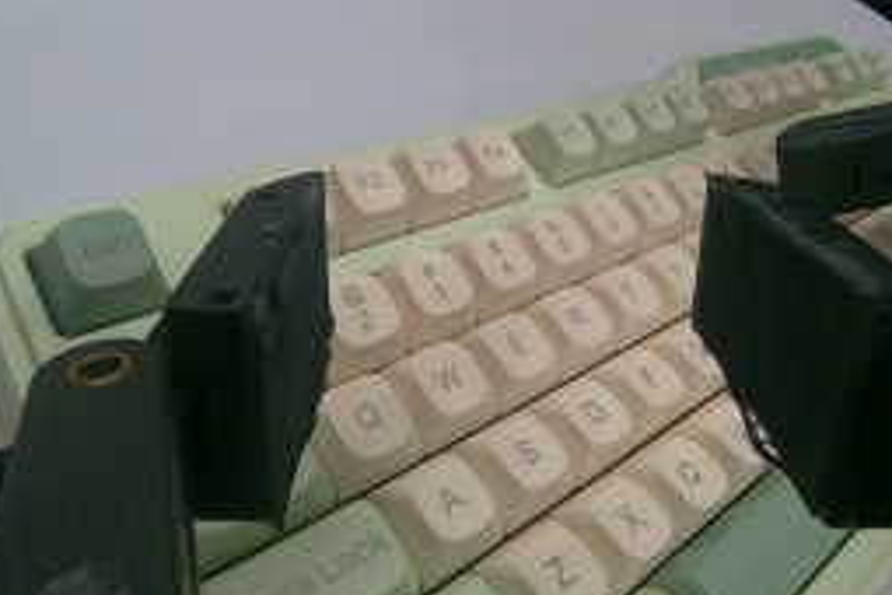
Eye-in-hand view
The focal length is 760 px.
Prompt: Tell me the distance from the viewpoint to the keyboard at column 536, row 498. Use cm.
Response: Around 13.2 cm.

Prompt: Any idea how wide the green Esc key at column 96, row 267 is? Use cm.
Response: Maybe 1.9 cm.

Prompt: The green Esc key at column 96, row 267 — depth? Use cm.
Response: 12.7 cm from the camera.

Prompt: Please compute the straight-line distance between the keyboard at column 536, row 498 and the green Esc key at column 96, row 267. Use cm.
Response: That's roughly 8.5 cm.

